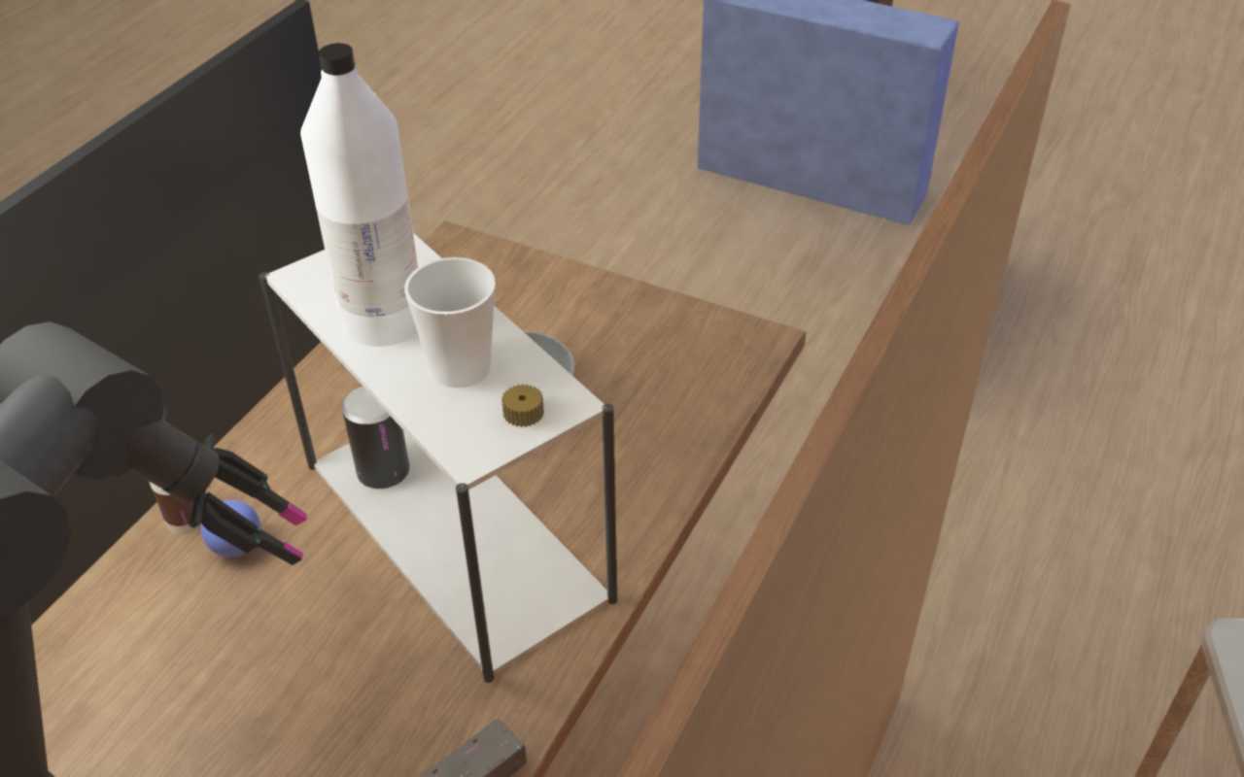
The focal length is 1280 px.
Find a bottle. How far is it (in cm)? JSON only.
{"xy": [361, 202], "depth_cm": 119.7}
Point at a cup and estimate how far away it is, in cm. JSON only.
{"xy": [456, 332], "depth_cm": 121.1}
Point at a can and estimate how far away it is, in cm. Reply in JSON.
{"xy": [374, 441], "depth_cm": 151.4}
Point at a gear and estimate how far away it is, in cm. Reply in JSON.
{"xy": [523, 405], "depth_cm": 122.4}
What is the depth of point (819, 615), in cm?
107.0
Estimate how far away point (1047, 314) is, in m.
2.998
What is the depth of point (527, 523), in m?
1.535
